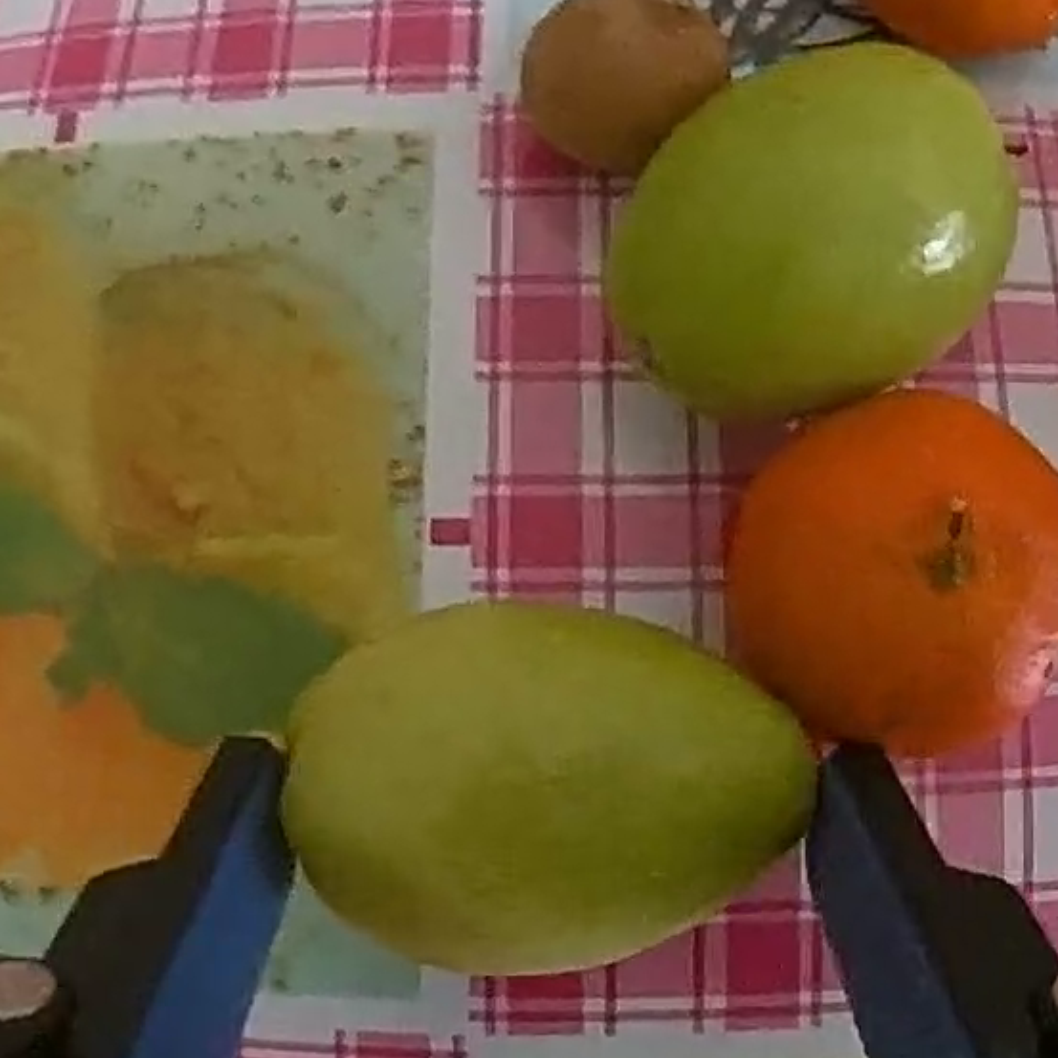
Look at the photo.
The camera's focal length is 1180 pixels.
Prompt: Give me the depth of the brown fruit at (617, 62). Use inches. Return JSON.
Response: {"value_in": 5.4}

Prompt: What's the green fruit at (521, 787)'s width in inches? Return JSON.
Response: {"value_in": 1.4}

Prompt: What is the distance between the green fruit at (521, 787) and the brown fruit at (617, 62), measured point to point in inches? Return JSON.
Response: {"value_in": 3.4}

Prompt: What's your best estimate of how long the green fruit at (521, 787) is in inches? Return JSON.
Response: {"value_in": 2.0}

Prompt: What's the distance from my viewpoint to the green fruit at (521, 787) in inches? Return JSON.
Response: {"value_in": 4.0}

